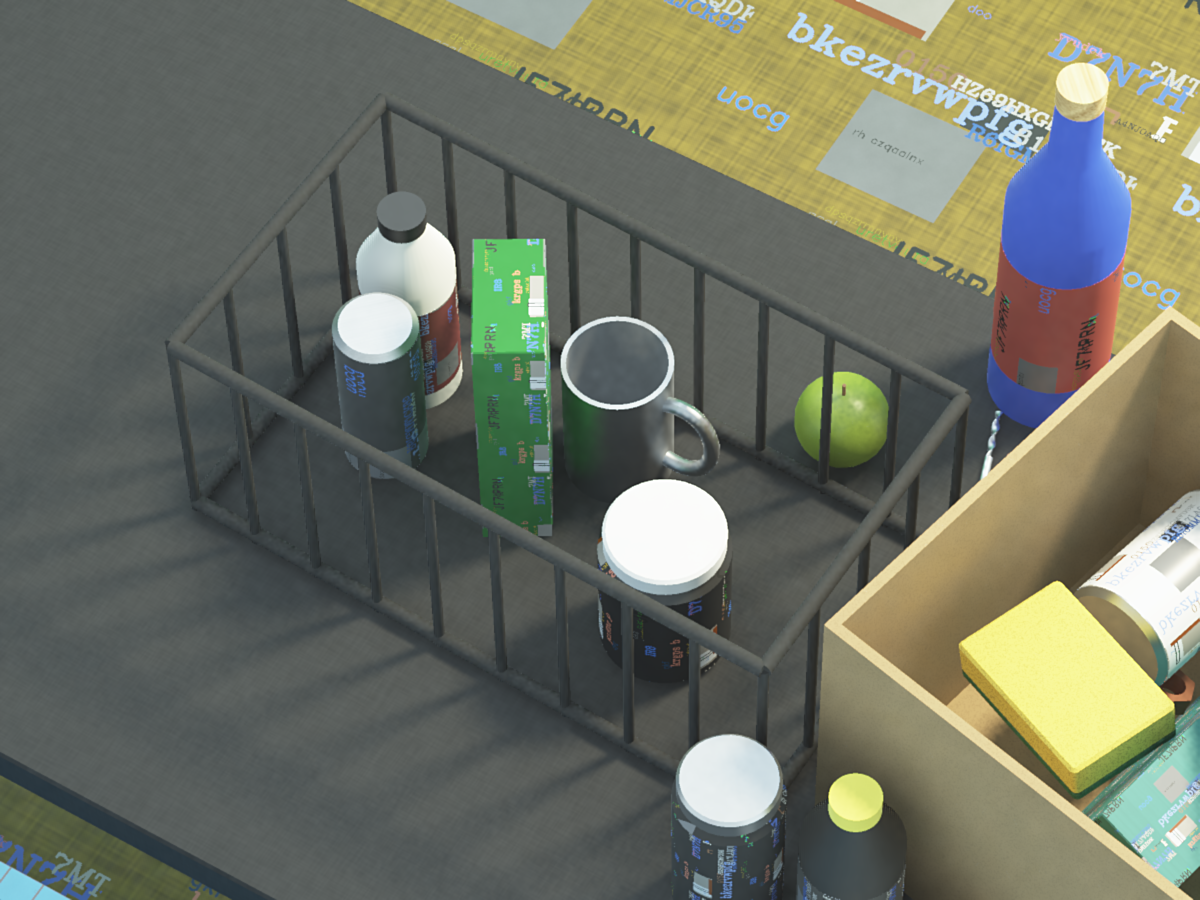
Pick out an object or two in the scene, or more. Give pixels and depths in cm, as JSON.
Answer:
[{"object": "jar", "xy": [668, 568], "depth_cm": 263.9}, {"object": "sponge", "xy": [1067, 690], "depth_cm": 254.1}]

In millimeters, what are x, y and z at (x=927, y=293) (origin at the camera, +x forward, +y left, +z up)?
(2890, -211, 101)

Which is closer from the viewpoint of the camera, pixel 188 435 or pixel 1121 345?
pixel 188 435

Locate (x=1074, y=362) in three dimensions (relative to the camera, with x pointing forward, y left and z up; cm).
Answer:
(277.1, -29.3, 5.4)

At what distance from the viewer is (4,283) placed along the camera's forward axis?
2905mm

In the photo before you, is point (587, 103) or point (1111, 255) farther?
point (587, 103)

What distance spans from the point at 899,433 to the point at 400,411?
321 millimetres

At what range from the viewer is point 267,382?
285.8cm

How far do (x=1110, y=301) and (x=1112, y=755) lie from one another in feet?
1.122

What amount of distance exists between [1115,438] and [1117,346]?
1.052m

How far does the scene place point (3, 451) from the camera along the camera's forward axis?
9.288 feet

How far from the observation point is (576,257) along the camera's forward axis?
2769 millimetres

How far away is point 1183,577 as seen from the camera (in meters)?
2.617

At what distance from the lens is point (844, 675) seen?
2515 millimetres

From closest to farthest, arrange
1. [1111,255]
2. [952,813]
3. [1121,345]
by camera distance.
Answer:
[952,813]
[1111,255]
[1121,345]

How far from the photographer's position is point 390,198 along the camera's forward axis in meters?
2.726

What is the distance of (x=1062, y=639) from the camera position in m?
2.562

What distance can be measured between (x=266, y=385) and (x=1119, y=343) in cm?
106.1
